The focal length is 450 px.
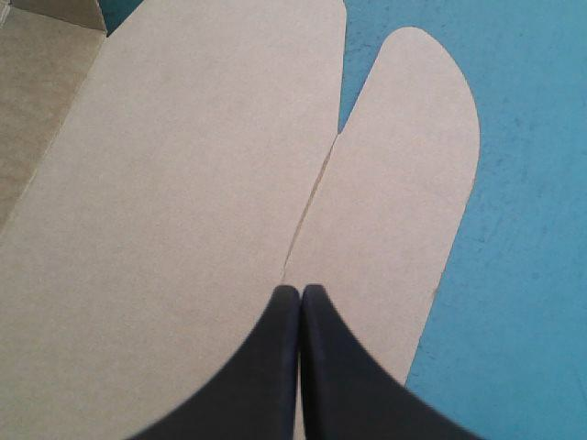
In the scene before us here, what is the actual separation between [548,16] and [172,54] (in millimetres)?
284

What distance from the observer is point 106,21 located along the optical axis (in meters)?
0.35

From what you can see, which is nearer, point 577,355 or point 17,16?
point 577,355

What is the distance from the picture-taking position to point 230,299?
0.31 m

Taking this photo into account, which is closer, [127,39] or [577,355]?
[577,355]

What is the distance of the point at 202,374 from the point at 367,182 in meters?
0.17

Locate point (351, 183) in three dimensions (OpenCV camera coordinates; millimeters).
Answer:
(42, -11, 323)

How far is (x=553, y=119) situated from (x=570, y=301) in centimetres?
12.7

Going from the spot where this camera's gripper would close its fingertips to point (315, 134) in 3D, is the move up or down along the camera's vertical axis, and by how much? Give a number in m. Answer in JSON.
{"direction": "up", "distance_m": 0.079}

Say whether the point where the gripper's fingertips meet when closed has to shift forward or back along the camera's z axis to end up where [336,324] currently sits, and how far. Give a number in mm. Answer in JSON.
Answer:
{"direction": "back", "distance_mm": 26}

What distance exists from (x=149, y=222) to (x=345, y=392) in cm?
26.8

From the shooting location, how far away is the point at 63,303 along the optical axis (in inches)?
12.09

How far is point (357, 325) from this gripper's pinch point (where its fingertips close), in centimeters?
19.2

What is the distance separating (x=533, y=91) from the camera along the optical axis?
332 mm

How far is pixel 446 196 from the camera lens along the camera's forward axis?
1.045ft

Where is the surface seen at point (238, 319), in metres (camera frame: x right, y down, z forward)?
(-0.037, 0.081, 0.305)

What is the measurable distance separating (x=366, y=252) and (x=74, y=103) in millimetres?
241

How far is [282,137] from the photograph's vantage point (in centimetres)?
33.2

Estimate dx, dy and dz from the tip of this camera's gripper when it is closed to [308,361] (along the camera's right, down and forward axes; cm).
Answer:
(0.2, 0.1, -3.0)

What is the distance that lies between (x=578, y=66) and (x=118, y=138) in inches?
13.39

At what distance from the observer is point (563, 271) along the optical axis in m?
0.31

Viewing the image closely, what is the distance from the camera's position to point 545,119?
327mm

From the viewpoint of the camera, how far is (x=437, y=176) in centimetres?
32.1

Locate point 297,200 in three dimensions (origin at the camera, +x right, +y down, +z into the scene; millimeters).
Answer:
(4, 1, 322)
